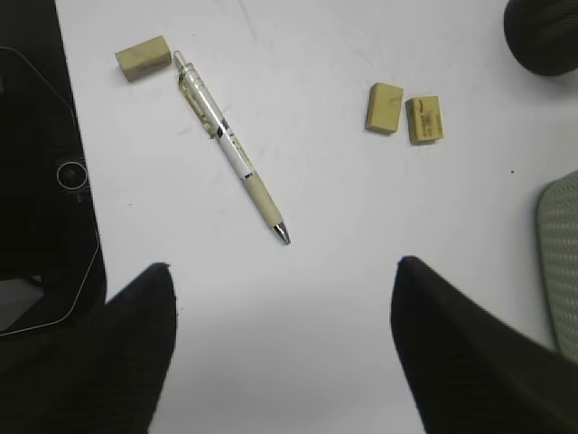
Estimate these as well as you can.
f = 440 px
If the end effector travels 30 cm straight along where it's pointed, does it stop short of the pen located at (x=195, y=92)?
No

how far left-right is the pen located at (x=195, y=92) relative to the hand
Left: 2.2 in

